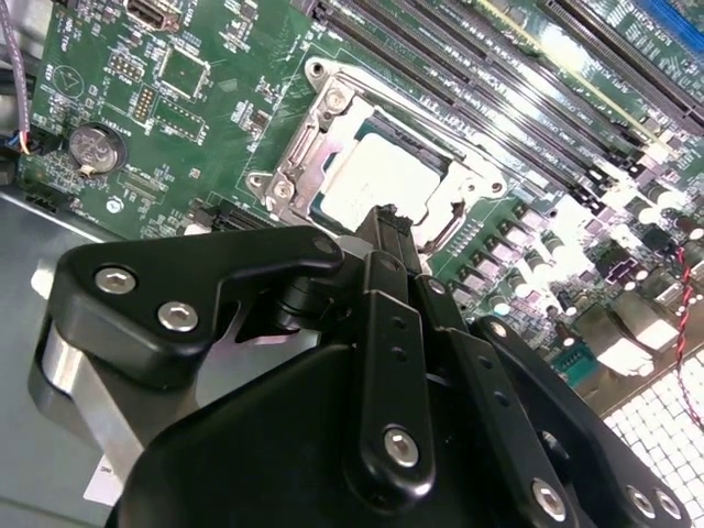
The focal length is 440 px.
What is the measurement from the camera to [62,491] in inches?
5.03

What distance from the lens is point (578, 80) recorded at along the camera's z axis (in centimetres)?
17.2

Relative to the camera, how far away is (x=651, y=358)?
0.700 feet

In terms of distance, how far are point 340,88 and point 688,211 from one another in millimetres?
172

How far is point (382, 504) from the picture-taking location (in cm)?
6.0

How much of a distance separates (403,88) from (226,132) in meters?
0.08

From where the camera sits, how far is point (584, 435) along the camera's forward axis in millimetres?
91

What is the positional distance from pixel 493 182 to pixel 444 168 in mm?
25

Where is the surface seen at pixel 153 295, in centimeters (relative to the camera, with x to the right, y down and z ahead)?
(-3.4, 0.6, 7.4)

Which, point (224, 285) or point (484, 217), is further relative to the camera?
point (484, 217)

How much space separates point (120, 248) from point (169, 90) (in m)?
0.12

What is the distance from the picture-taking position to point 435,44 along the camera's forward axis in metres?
0.17

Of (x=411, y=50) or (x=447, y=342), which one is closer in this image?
(x=447, y=342)

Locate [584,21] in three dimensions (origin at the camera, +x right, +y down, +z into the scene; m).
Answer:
(0.086, -0.088, 0.158)

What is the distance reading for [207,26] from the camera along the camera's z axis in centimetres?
16.6

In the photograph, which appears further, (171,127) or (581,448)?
(171,127)

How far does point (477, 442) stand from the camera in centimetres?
7.5

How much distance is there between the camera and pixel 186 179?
0.20 metres

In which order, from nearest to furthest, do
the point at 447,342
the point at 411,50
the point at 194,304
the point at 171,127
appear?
the point at 194,304, the point at 447,342, the point at 411,50, the point at 171,127

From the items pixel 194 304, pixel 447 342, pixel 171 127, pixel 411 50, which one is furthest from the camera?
pixel 171 127

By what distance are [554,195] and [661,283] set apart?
0.241 feet

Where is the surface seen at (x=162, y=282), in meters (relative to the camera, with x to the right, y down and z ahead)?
(-0.034, 0.004, 0.077)

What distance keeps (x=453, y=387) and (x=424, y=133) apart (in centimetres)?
12.4
